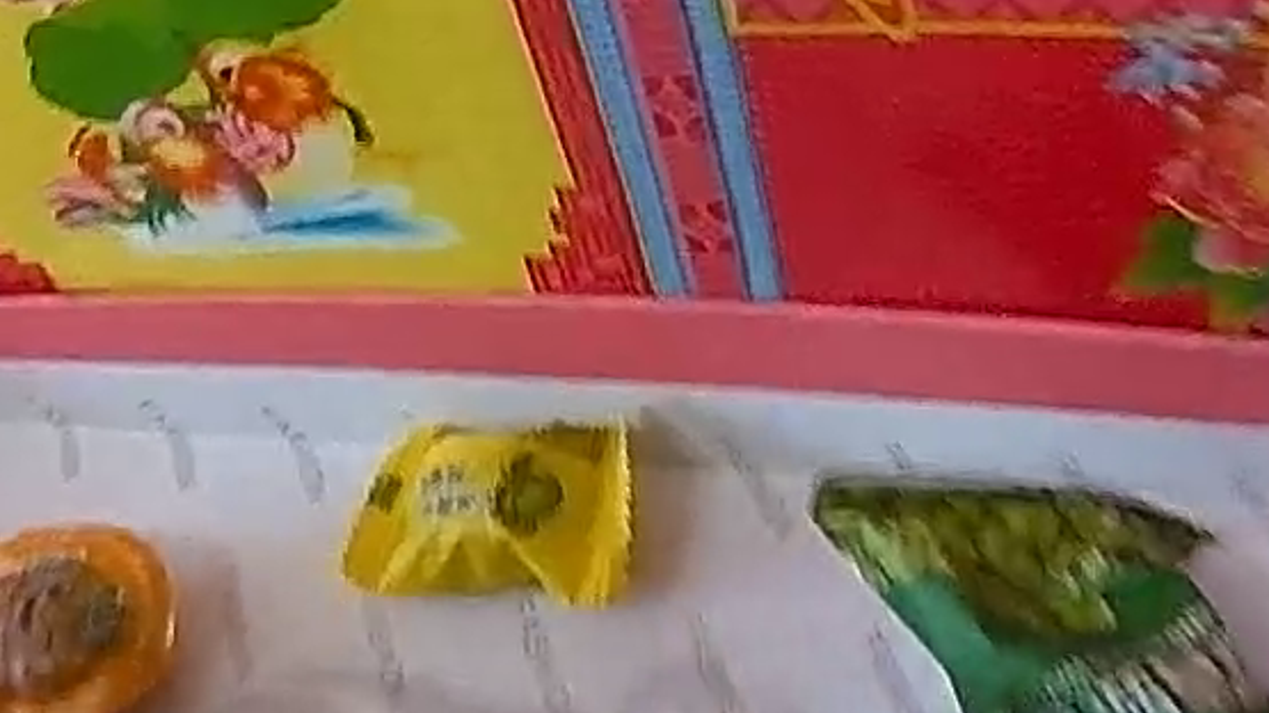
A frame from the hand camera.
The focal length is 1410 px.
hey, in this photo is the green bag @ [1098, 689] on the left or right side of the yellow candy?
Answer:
right
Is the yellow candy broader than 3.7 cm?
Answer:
no
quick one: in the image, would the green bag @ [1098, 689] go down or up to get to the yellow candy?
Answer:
up
